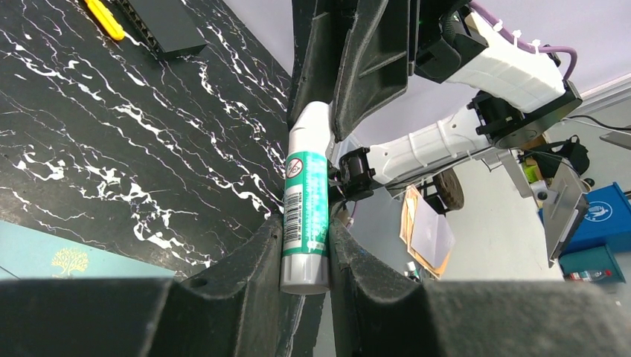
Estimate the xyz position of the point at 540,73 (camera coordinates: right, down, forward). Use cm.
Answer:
(27.6, -12.9, 37.9)

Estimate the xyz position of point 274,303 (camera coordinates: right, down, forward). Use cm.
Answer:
(-1.2, 4.3, 11.3)

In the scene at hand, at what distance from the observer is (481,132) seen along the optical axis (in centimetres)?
48.5

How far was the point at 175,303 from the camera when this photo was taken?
0.039 meters

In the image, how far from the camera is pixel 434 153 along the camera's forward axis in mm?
535

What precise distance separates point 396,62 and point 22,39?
437mm

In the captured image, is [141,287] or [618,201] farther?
[618,201]

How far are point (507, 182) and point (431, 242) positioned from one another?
2.172 meters

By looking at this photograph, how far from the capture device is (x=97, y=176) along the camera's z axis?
37.8 centimetres

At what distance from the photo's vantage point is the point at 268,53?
2.479 feet

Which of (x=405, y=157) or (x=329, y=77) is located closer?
(x=329, y=77)

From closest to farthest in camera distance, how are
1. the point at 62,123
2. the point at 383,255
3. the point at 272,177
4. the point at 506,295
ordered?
the point at 506,295 < the point at 62,123 < the point at 272,177 < the point at 383,255

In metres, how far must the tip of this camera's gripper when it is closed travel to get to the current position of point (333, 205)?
0.535

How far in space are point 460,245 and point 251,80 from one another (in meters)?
2.496

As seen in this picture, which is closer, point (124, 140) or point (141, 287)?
point (141, 287)

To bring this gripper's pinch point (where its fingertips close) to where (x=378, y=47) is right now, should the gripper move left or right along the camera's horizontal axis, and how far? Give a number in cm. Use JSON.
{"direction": "right", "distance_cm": 4.3}

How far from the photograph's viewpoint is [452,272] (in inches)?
100.02

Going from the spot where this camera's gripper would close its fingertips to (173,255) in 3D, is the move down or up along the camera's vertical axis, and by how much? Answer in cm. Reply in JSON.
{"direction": "down", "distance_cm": 7.7}

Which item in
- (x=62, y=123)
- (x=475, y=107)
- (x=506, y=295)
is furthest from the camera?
(x=475, y=107)

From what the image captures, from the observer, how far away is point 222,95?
590mm

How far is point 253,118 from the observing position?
0.629 m

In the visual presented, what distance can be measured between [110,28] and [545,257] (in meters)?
2.725

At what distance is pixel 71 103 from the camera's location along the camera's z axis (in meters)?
0.386

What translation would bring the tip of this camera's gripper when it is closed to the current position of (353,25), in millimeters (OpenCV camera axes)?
(25, -98, 16)

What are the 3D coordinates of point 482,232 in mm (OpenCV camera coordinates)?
(1395, 410, 2580)

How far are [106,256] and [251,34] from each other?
1.877 feet

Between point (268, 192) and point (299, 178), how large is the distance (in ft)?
1.486
